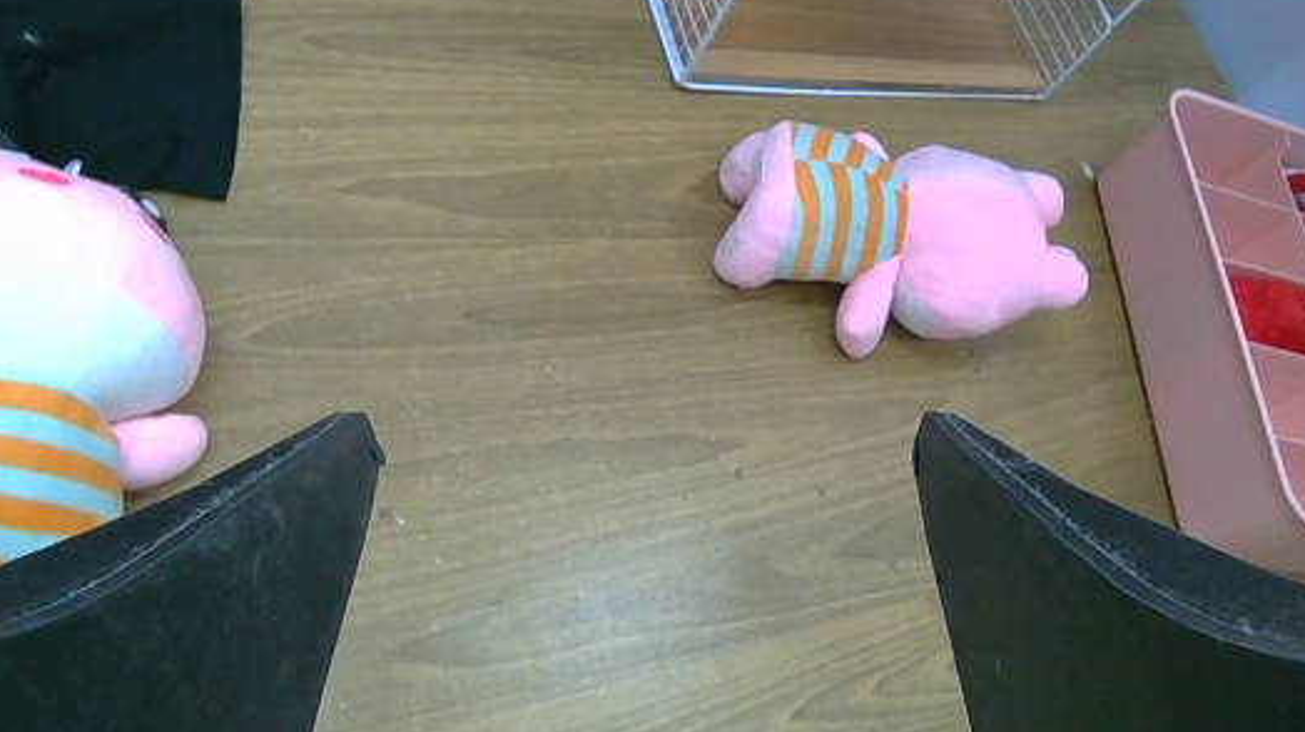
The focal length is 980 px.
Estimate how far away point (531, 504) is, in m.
0.44
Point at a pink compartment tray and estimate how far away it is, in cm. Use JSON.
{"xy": [1186, 195], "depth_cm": 60.4}
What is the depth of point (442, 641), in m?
0.40
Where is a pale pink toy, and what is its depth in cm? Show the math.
Position in the image: (932, 232)
Endpoints: (732, 224), (1086, 283)
Size in pixels = √((1086 − 732)² + (283 − 224)²) = 359 px
True size ≈ 19.7 cm
Depth = focal length × true size / size in pixels = 980 × 19.7 / 359 = 53.8 cm
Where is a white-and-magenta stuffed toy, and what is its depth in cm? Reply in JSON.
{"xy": [41, 314], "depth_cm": 32.1}
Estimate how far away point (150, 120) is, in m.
0.45
